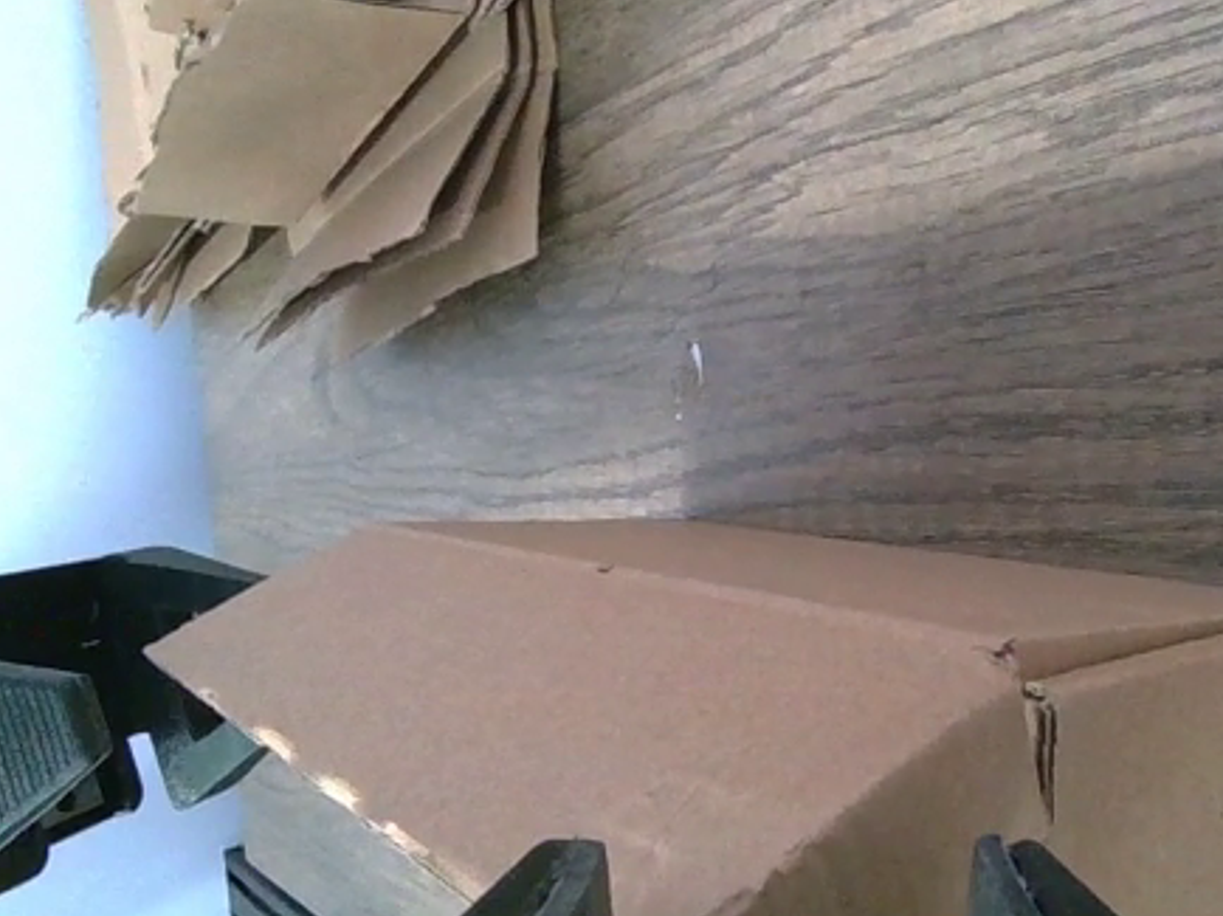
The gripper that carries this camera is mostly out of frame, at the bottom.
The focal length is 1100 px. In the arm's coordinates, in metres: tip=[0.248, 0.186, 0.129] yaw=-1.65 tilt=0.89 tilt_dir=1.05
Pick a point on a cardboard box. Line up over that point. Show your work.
Cardboard box: at (787, 720)
Spot straight below the gripper: (790, 904)
Gap right in the image ≈ -0.015 m
Gap up in the image ≈ 0.010 m
Image right, in the arm's axes = (cos(yaw), sin(yaw)) = (cos(-1.65), sin(-1.65)) = (-0.079, -0.997)
Image up, in the arm's axes = (-sin(yaw), cos(yaw)) = (0.997, -0.079)
Move = gap right × image right + gap up × image up = -0.015 × (-0.079, -0.997) + 0.010 × (0.997, -0.079) = (0.011, 0.014) m
Goal = tip + move = (0.248, 0.186) + (0.011, 0.014) = (0.259, 0.200) m
Distance to move = √(0.011² + 0.014²) = 0.018 m
Lined up before moving (within 0.02 m)? 0.018 < 0.02, so yes
